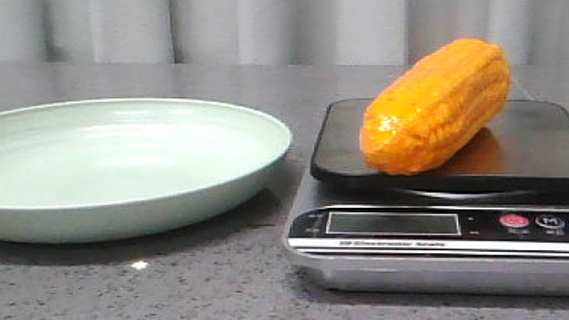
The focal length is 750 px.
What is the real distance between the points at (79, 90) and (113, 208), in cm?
59.2
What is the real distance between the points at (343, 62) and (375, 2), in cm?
7.2
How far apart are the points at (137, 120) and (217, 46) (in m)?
0.349
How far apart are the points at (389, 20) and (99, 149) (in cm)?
37.3
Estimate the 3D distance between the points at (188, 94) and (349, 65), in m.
0.186
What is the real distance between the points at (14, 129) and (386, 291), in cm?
28.9
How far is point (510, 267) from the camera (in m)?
0.275
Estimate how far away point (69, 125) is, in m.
0.474
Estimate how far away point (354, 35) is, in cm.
76.5
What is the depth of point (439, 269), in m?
0.277
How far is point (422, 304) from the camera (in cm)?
29.2
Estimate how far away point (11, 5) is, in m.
0.753
